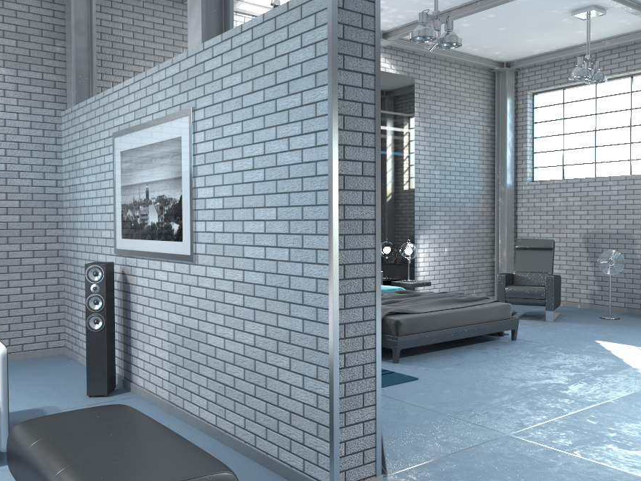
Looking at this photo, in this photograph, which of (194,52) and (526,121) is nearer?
(194,52)

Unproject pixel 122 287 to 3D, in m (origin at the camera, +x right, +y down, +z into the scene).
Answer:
(-1.64, 0.39, 5.28)

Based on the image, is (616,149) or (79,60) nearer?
(79,60)

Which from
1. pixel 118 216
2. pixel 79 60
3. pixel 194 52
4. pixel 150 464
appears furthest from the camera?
pixel 79 60

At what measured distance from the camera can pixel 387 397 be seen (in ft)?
16.2

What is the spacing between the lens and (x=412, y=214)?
31.1ft

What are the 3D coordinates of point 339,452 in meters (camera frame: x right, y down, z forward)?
(0.09, 1.03, 3.08)

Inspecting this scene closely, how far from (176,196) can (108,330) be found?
1377 millimetres

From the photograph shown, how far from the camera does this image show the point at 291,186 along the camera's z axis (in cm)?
330

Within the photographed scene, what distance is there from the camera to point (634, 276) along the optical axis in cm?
920

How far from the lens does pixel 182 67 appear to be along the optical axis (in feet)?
14.1

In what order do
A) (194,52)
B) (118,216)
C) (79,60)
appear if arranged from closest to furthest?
(194,52) → (118,216) → (79,60)

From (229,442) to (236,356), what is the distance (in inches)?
21.1

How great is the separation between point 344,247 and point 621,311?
770cm

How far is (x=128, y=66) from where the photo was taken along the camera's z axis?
7.00 metres

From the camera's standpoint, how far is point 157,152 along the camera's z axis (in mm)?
4612

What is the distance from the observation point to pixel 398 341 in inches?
239

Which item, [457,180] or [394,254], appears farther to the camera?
[457,180]

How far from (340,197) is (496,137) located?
833 cm

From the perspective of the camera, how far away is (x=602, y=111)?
9744mm

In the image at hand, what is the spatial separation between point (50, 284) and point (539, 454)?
500 cm

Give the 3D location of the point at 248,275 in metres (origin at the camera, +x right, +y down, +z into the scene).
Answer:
(-0.41, 0.20, 3.67)

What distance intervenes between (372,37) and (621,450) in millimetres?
2787
